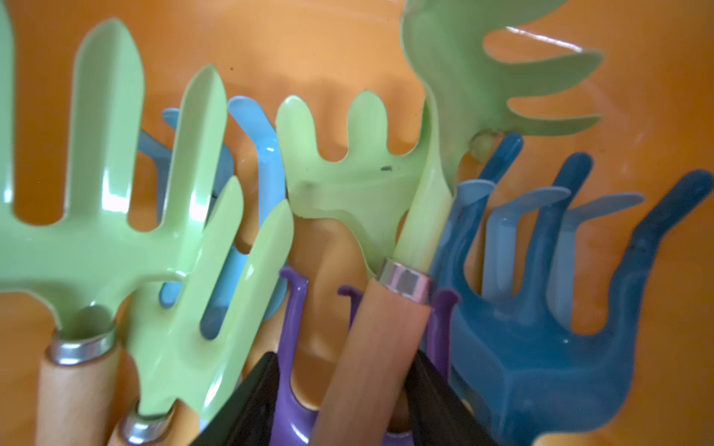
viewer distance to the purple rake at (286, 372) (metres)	0.104
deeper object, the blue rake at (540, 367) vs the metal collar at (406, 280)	blue rake
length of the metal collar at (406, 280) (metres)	0.015
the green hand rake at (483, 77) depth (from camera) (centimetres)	9.0
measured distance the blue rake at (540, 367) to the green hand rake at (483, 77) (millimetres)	104
